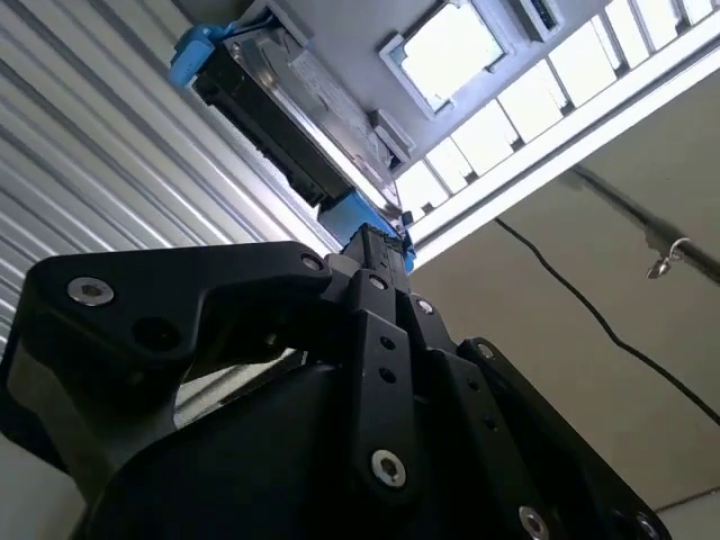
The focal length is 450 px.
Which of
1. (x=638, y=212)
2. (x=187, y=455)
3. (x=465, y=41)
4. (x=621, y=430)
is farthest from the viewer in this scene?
(x=621, y=430)

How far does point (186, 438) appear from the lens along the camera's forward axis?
0.210 feet

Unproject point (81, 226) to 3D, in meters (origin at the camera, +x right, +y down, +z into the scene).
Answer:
(-0.220, -0.033, 0.351)

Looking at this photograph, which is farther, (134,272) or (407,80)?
(407,80)

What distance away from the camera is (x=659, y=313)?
4.367 feet

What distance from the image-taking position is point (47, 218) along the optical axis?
34.7cm

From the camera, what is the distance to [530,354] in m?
1.456

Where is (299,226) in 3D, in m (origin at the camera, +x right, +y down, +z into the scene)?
(-0.046, -0.032, 0.354)

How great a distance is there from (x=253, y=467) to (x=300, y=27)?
26.5 centimetres

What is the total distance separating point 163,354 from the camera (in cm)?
6.8

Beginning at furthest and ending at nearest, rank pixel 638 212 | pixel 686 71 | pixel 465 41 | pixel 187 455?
pixel 638 212 → pixel 686 71 → pixel 465 41 → pixel 187 455

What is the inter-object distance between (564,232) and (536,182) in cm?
98.9

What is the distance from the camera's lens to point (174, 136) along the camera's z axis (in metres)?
0.314

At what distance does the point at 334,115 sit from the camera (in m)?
0.204

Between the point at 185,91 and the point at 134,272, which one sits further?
the point at 185,91

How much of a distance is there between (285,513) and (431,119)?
10.80 inches

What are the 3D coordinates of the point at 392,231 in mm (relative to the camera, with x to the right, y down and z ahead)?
(14, -15, 179)

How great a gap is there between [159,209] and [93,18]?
0.430 feet

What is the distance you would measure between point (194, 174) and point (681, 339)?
1.562m

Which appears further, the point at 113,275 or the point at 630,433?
the point at 630,433

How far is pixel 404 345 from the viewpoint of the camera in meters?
0.098

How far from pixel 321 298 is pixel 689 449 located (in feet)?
6.961

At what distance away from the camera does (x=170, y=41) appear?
28.1 centimetres
